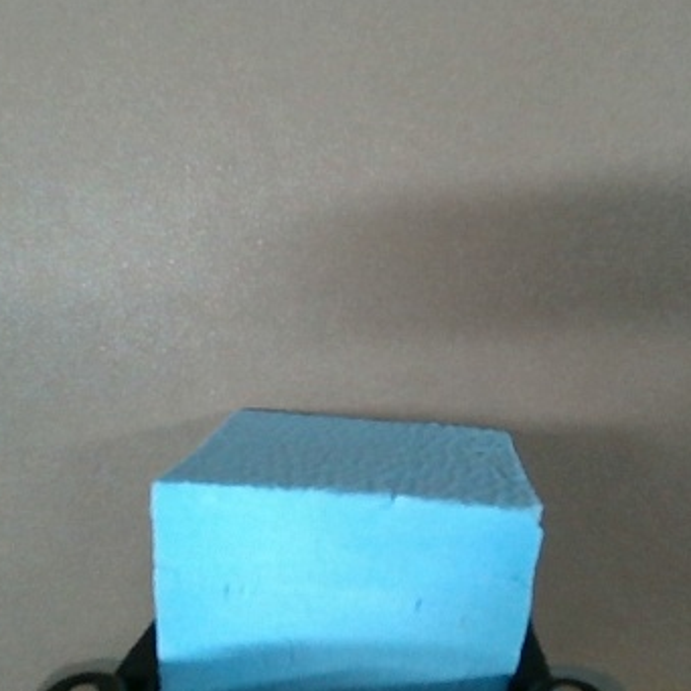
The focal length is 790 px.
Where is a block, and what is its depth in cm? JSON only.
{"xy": [343, 562], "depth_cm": 10.7}
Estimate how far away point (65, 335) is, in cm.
16.9
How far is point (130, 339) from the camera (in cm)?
16.8
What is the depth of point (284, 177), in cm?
16.3
